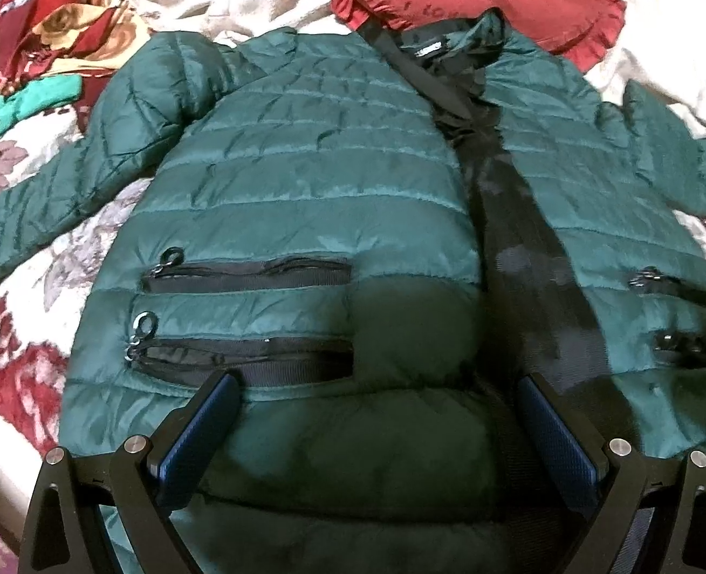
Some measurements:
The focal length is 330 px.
Find the depth of the dark green quilted jacket at (317,192). (Unit: centimeters) -> ~17.4 centimeters
what is distance of the spot at (303,207) to the camera
(Unit: centimeters) -> ~16.8 centimeters
Length of the straight line joining the spot at (328,137) and the dark green quilted jacket at (317,192)? (Unit: centimeters) -> ~6.5 centimeters
Is the spot at (178,152) less than 10 centimeters away from where the picture was taken? (Y/N) -> N
Work out how far the spot at (447,425) is from the spot at (178,152). (Unit: centimeters) -> ~24.6 centimeters
How much distance separates the camera from the spot at (447,425)? (Unit: centimeters) -> ~9.2 centimeters
